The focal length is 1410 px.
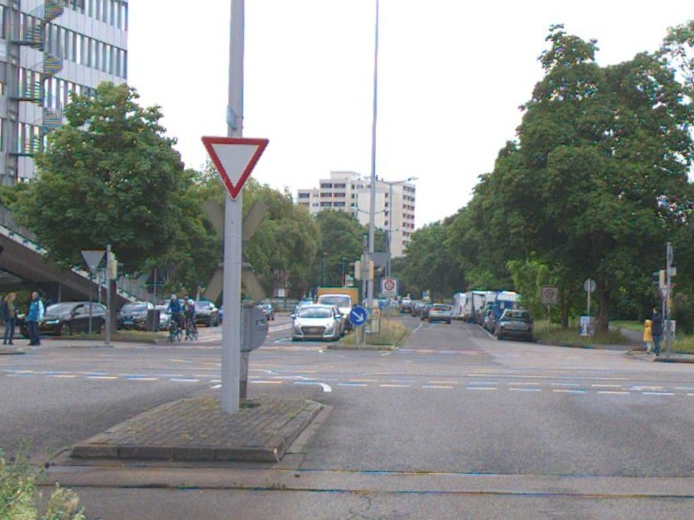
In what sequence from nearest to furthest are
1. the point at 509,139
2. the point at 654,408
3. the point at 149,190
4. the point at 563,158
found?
the point at 654,408 < the point at 149,190 < the point at 563,158 < the point at 509,139

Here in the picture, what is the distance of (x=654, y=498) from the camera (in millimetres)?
11445

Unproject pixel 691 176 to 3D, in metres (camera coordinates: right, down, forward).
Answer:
(18.48, -4.30, 74.80)

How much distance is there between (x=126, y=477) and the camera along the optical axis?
40.4 feet

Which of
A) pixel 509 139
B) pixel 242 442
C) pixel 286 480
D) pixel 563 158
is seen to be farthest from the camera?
pixel 509 139

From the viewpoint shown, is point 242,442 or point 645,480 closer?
point 645,480

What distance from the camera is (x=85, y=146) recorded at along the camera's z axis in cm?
5302

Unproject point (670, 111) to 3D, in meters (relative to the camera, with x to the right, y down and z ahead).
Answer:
(15.31, -6.74, 66.00)

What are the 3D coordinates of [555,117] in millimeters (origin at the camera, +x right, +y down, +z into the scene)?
(9961, -6503, 67000)

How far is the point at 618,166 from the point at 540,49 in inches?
299

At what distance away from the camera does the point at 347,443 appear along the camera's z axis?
14899 mm

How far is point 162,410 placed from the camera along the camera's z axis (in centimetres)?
1735

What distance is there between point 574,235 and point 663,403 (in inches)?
1839

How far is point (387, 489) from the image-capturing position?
11721 millimetres

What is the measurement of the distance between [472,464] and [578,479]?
4.15ft

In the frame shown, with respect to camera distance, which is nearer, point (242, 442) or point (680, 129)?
point (242, 442)

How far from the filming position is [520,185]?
66606 millimetres

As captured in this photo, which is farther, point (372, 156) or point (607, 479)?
point (372, 156)

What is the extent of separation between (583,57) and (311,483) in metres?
56.8

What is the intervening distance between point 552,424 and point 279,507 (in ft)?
23.0

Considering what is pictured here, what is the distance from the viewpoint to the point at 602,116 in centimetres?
6570

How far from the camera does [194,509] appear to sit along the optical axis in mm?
10282

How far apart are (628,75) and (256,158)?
170 feet
